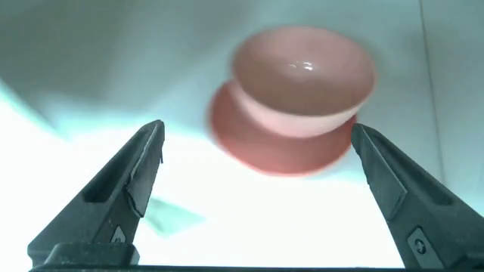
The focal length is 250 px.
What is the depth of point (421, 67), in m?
0.377
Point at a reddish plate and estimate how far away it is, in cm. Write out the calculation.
Location: (274, 154)
Edges: (209, 116), (343, 153)
Size in pixels = sqrt((343 - 209)^2 + (153 - 116)^2) = 139 px
Actual size: about 16.5 cm
Depth = focal length * actual size / size in pixels = 250 * 16.5 / 139 = 29.7 cm
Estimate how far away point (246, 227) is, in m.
0.237
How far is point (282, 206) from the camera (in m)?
0.251
